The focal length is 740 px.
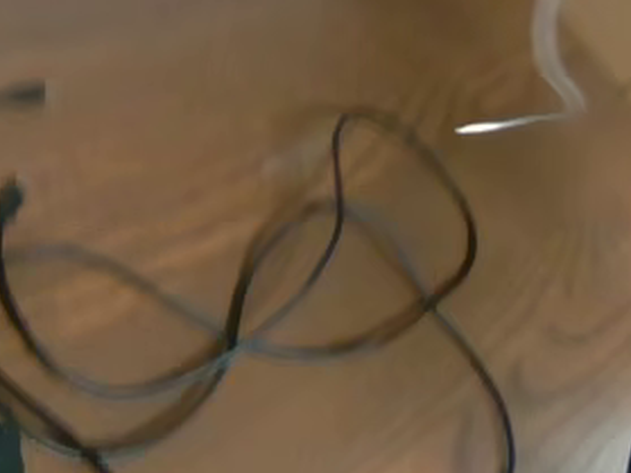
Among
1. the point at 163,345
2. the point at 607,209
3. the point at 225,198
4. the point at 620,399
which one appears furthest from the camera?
the point at 607,209

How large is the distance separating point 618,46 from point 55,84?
0.675 meters

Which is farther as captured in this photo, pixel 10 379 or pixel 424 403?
pixel 424 403

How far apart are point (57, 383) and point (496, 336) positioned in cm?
32.7

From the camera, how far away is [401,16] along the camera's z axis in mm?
720

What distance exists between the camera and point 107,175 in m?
0.467

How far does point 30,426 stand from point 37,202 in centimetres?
13.1

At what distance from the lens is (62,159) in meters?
0.456

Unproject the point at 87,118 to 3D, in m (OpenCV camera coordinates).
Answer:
(-0.149, -0.077, 0.480)

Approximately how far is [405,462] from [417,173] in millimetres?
245

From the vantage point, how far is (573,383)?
588 millimetres

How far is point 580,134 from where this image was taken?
78.3 cm

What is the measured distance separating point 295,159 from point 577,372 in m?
0.287

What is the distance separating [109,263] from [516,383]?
1.024 ft

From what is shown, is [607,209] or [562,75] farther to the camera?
[562,75]

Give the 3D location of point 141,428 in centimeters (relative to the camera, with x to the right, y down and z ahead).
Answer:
(-9.3, 10.3, 40.2)

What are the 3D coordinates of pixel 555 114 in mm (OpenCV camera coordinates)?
(257, -131, 777)

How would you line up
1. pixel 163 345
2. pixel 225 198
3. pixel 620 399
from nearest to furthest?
pixel 163 345, pixel 225 198, pixel 620 399

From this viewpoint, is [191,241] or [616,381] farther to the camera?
[616,381]

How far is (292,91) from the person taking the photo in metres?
0.590

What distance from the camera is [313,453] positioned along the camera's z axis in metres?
0.446

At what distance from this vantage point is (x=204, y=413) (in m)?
0.424

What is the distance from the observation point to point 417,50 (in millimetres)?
707
